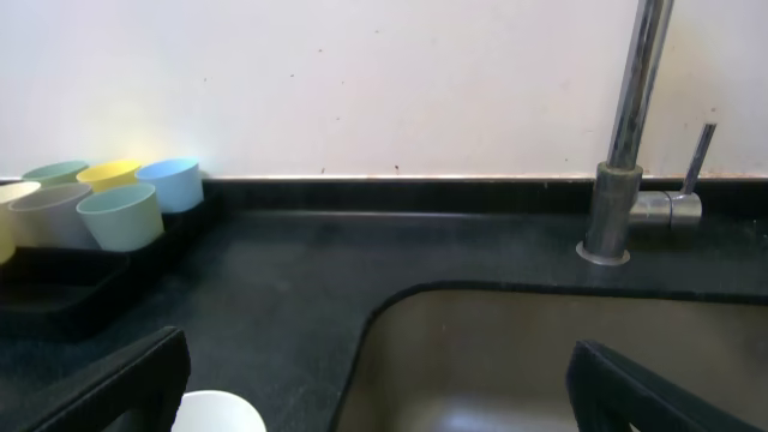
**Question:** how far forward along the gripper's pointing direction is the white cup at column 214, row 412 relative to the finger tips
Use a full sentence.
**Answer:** Along where the gripper points, the separation between its tips and the white cup at column 214, row 412 is 4.6 centimeters.

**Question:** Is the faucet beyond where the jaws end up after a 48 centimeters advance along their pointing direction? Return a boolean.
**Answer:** False

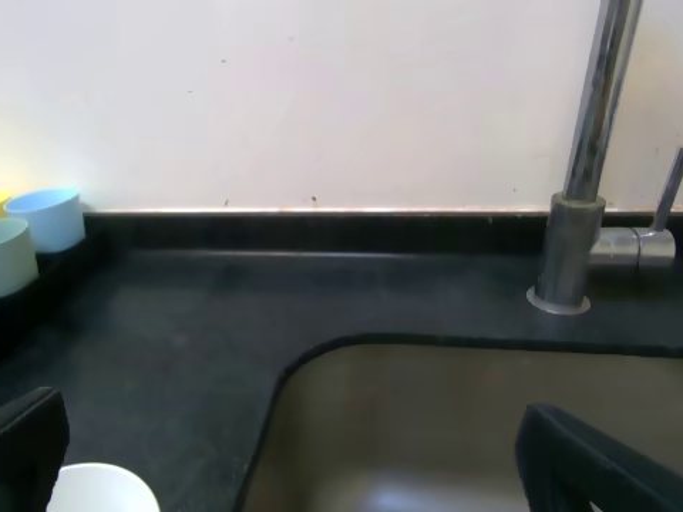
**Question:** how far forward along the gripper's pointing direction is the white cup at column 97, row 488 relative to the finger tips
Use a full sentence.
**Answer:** Along where the gripper points, the separation between its tips and the white cup at column 97, row 488 is 4.7 centimeters.

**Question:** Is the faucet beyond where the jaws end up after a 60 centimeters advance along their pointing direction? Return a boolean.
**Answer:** False

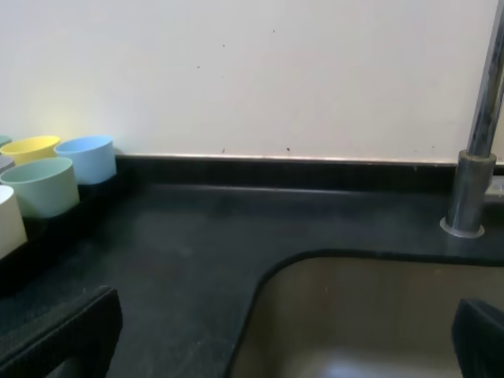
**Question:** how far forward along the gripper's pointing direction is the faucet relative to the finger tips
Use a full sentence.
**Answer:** Along where the gripper points, the separation between its tips and the faucet is 25.7 centimeters.

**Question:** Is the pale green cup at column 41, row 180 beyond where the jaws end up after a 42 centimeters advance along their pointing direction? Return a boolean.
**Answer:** False

